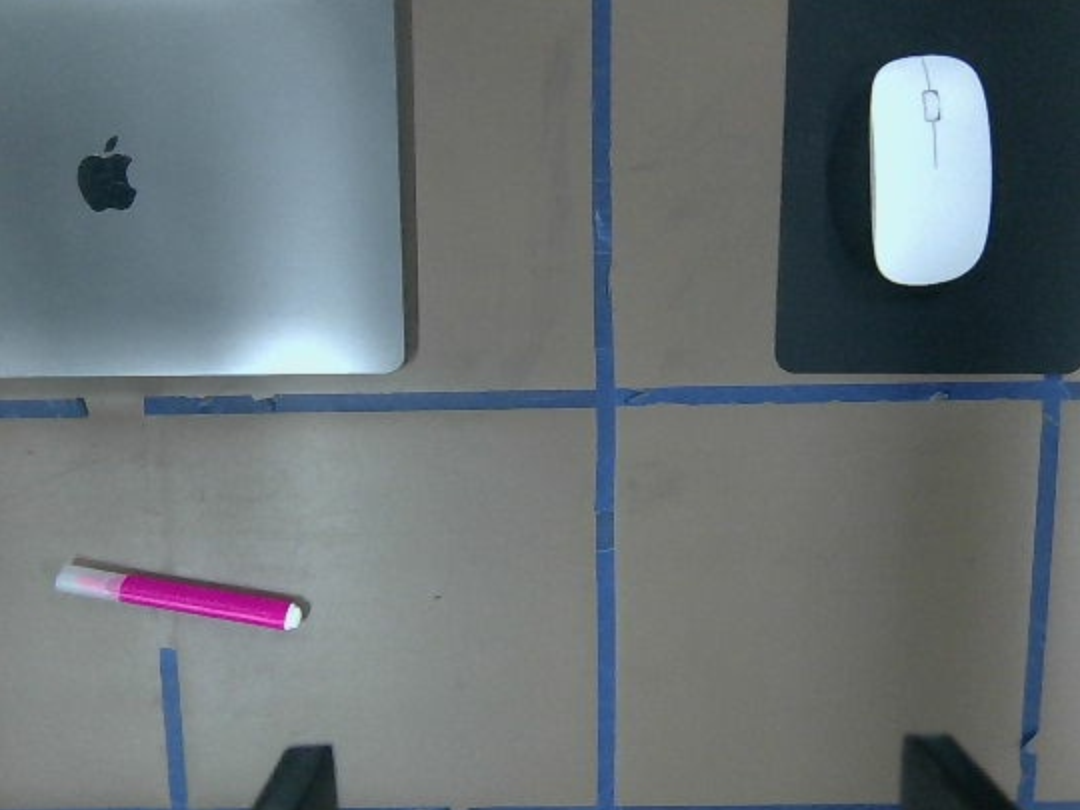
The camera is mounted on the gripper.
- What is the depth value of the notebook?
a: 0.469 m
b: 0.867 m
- a
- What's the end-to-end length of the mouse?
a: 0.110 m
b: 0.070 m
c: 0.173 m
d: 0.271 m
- a
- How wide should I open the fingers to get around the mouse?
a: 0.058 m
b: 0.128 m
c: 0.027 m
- a
